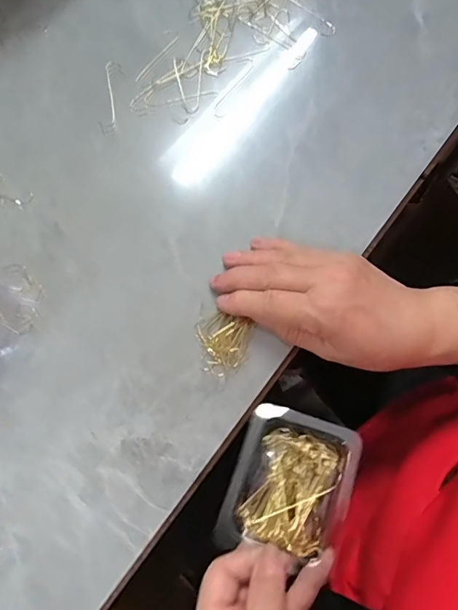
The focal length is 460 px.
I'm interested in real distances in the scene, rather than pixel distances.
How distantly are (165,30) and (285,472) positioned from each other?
37.5 cm

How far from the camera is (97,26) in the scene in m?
0.41

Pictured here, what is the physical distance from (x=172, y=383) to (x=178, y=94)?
0.23m

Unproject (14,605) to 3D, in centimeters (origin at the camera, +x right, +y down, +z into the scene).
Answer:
(-13.1, 18.4, 30.9)

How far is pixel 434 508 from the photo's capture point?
279 mm

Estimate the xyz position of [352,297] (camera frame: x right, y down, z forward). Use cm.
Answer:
(7.8, -0.5, 28.7)

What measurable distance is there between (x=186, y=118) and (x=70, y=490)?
28.7 cm

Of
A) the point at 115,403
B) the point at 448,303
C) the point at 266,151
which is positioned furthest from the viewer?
the point at 266,151

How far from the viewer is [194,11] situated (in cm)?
39.9

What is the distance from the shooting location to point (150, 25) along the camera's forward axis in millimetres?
405

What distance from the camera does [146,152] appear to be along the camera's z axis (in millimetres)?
372

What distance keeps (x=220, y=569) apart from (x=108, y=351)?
0.513 ft

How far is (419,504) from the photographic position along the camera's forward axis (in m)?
0.33

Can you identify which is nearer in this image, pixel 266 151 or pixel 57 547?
pixel 57 547

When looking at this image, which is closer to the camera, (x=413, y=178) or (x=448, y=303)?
(x=448, y=303)

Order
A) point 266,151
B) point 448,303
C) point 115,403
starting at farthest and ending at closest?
point 266,151
point 115,403
point 448,303

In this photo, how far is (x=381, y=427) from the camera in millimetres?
427

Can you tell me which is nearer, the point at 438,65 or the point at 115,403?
the point at 115,403

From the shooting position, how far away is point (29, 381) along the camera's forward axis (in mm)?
339

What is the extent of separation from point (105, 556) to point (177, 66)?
0.37 meters

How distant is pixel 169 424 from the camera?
32.3cm

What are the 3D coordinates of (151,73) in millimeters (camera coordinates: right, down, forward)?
(-65, -196, 388)

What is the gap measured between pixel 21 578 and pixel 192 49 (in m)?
0.41
